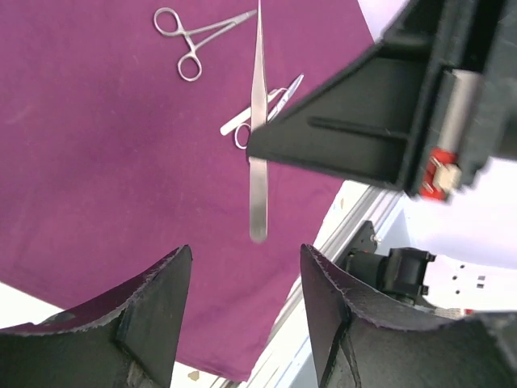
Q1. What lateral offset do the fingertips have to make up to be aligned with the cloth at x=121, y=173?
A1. 11.5 cm left

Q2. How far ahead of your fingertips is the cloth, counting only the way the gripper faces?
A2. approximately 11.7 cm

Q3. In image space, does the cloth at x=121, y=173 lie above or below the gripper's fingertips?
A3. above

